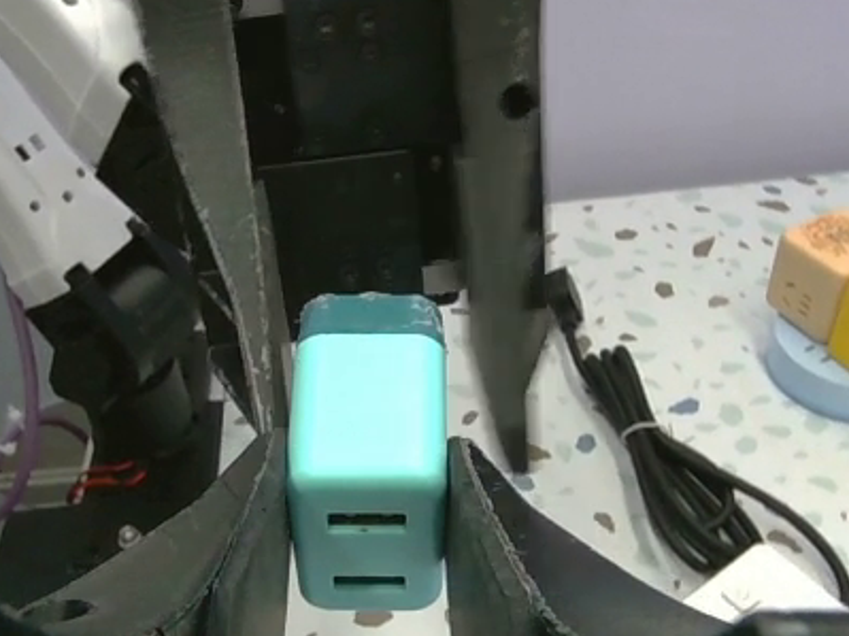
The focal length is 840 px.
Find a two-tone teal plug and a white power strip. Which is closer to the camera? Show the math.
Two-tone teal plug: pixel (367, 417), depth ~ 13.3 cm
White power strip: pixel (758, 581), depth ~ 34.3 cm
Depths: 13.3 < 34.3
Closer to the camera: two-tone teal plug
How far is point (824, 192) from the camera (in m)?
0.713
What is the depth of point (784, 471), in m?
0.496
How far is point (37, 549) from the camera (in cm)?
48.8
